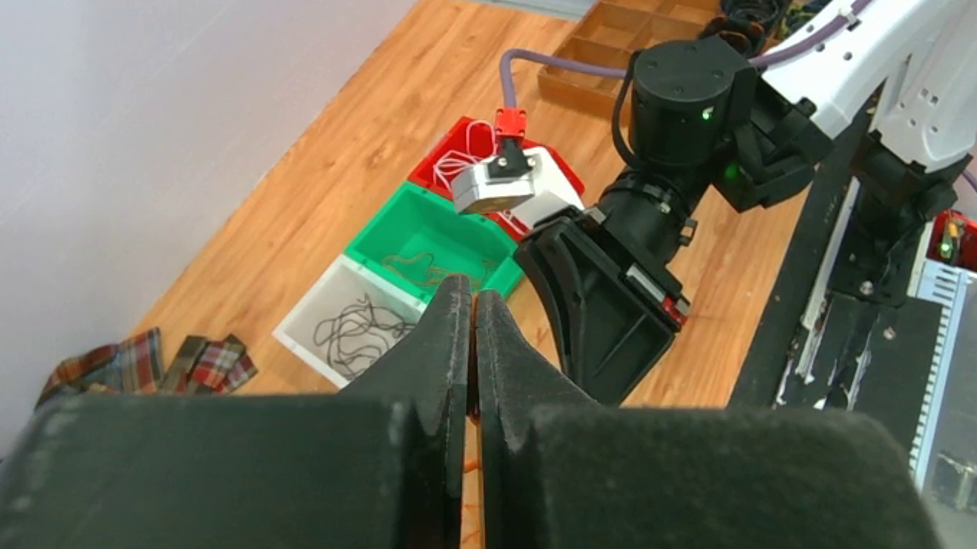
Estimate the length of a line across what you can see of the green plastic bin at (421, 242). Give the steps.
Actual size ≈ 18.6 cm
Opposite edges: (378, 213), (509, 293)
Apparent size = √((509 - 378)² + (293 - 213)²) = 153 px
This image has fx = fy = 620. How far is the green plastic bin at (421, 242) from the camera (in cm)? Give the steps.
Depth = focal length · actual size / apparent size = 620 · 18.6 / 153 = 75.4 cm
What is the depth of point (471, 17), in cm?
105.1
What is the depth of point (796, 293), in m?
0.67
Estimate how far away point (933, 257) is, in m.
0.65
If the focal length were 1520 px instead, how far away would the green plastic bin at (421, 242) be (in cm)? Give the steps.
Depth = focal length · actual size / apparent size = 1520 · 18.6 / 153 = 184.8 cm
